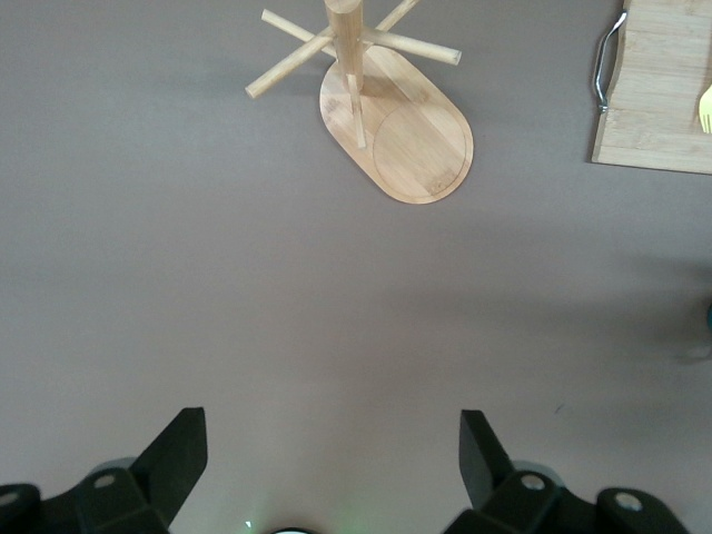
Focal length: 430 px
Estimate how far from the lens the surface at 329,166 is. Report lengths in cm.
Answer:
56.6 cm
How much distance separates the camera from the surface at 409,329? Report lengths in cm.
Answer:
61.7 cm
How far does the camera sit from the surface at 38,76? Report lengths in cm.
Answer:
54.1 cm
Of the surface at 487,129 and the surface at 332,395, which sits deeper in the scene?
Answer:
the surface at 332,395
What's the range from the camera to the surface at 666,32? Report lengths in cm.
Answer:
51.5 cm
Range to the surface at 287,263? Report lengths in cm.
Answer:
59.5 cm
